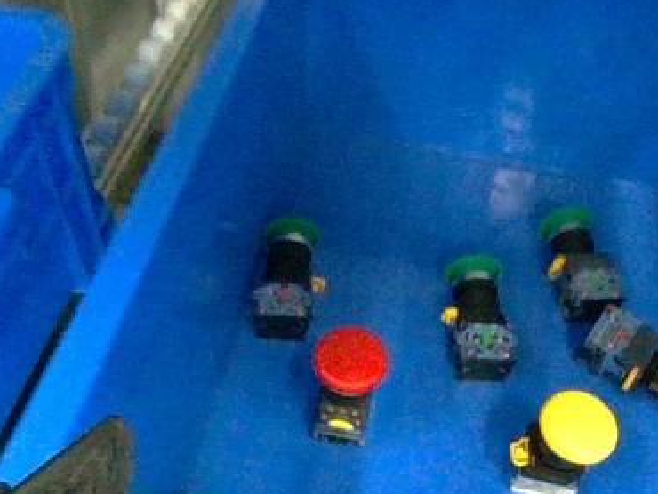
Q: what's the real distance the yellow button at (578, 429) to the point at (342, 162)
Tell me briefly.
A: 29.1 centimetres
Q: Let me know the depth of the point at (644, 103). Answer in a sentence.
A: I'd say 50.6 centimetres.
Q: What's the depth to the yellow button at (578, 429)? Tell me briefly.
A: 33.6 centimetres or so.
Q: What distance is the upright red button at (349, 361) from the camera at? Answer in a sentence.
A: It's 36.3 centimetres away.
Q: How far away does the point at (333, 48) sit from the point where this was shot? Answer in a sentence.
A: I'd say 52.6 centimetres.
Q: Between the point at (481, 462) and the upright red button at (349, 361), what's the distance? Answer in a sentence.
A: The distance is about 10.5 centimetres.
Q: Tell me how far into the scene the point at (326, 464) sits, measured from the camera. Answer in a sentence.
A: It's roughly 39.3 centimetres from the lens.
